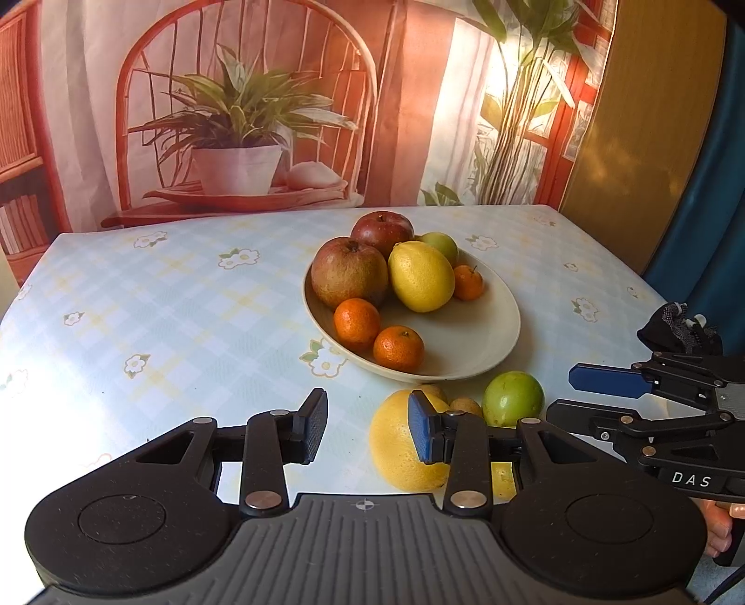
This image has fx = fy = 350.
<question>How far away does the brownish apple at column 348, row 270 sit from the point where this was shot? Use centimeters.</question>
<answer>26.7 centimeters.</answer>
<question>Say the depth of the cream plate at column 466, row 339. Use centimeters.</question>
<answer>29.4 centimeters.</answer>
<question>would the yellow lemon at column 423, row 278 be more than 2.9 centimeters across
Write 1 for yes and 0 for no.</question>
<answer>1</answer>
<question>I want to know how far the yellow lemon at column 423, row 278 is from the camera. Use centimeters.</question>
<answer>27.6 centimeters.</answer>
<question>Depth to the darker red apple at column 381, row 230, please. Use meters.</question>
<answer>0.306 meters.</answer>
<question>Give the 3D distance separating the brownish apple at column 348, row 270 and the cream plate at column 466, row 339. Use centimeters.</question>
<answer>11.9 centimeters.</answer>
